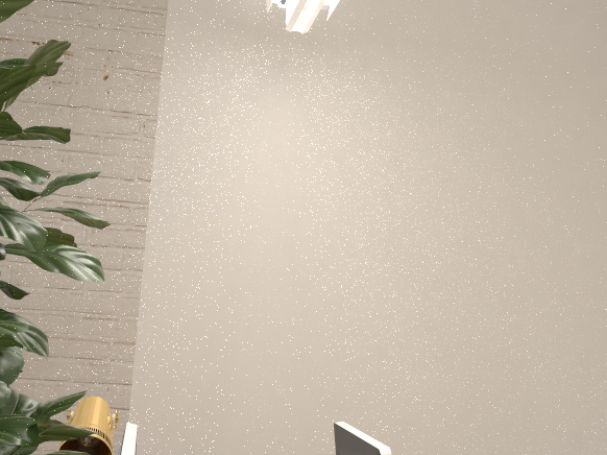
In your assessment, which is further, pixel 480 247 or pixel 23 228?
pixel 480 247

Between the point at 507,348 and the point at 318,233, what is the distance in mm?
799

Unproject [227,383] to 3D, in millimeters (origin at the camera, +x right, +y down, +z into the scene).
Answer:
(-256, 528, 3151)

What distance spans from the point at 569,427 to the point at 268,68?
1.68 metres

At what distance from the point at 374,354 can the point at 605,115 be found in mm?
1264

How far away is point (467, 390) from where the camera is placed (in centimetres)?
329

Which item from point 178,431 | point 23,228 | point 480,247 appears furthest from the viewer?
point 480,247

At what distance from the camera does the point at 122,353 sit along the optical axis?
310cm

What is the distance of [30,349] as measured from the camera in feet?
3.11

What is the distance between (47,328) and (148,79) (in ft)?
2.97

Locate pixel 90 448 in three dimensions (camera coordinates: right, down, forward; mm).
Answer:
(-512, 529, 2237)

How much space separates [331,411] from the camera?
3.20m

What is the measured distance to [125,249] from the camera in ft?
10.3

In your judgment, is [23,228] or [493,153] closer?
[23,228]

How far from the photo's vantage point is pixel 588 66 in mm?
3478

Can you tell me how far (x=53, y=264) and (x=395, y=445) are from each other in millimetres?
2425

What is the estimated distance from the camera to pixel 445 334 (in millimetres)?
3294

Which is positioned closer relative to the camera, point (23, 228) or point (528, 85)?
point (23, 228)

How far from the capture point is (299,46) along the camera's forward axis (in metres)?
3.30

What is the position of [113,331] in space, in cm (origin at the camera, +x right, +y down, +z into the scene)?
(-64, 35, 310)

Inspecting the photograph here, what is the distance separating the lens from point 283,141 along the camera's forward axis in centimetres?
326

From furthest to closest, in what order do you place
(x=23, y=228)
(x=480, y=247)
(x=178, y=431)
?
(x=480, y=247)
(x=178, y=431)
(x=23, y=228)

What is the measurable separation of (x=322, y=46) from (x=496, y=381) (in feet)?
4.44
